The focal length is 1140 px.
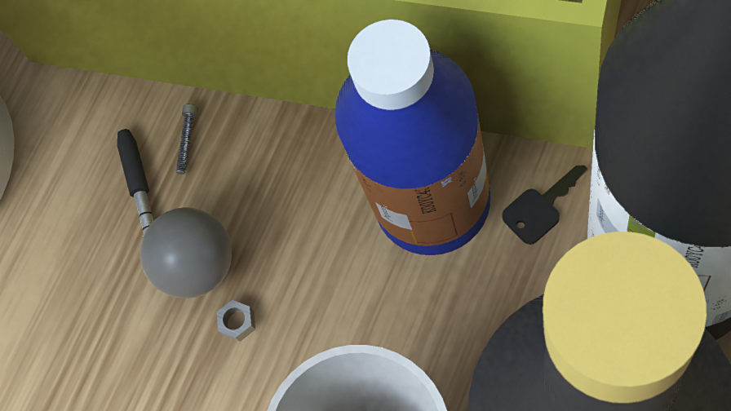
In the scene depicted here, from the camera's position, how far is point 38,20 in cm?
55.7

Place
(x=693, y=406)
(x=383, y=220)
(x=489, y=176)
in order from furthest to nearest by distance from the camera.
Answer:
(x=489, y=176) > (x=383, y=220) > (x=693, y=406)

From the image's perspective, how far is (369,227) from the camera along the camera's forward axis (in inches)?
21.67

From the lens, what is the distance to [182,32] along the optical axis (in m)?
0.530

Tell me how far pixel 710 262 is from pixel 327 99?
23.7 centimetres

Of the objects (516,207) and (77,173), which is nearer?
(516,207)

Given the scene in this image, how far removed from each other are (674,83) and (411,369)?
0.496ft

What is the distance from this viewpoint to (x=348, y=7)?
0.468m

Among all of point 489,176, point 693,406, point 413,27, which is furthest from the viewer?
point 489,176

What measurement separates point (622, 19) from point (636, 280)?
374 millimetres

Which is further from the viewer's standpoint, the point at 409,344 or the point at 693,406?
the point at 409,344

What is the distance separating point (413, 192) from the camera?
0.462 m

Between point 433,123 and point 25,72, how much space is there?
0.278 meters

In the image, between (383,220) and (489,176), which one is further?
(489,176)

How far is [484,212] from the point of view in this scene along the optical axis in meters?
0.531

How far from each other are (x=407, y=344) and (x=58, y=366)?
17.0 centimetres

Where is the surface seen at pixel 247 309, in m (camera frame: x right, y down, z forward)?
(-0.055, 0.049, 0.537)

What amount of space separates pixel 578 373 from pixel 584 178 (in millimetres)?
336

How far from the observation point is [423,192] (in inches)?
18.18

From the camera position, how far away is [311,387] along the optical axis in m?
0.433

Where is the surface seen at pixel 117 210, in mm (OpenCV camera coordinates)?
(-124, 3, 575)

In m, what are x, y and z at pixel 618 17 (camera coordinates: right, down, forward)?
(0.125, -0.093, 0.567)

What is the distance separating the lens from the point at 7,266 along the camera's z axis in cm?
57.4
